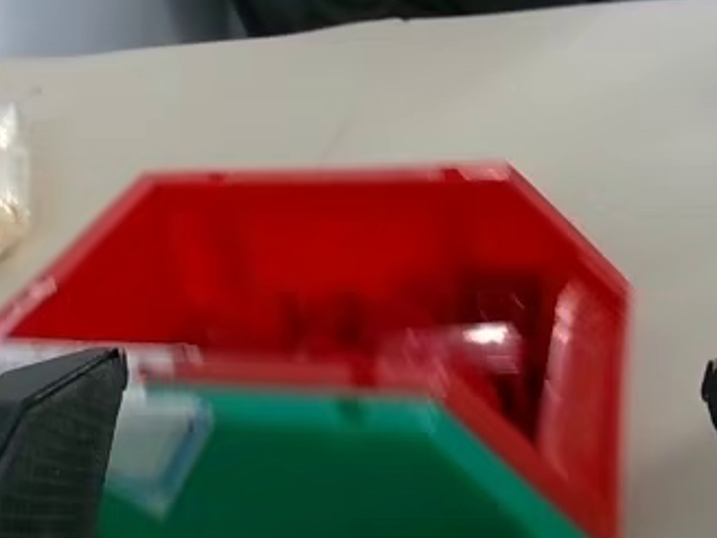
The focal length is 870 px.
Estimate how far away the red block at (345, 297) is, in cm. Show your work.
Real size ≈ 17.8 cm
Edges: (95, 226), (622, 377)
Size in the image = √((622 - 95)² + (377 - 226)²) = 548 px
Distance = focal length · real size / size in the image = 870 · 17.8 / 548 = 28.3 cm
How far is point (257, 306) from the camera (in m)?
0.317
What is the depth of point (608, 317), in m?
0.269
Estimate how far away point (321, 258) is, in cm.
30.4
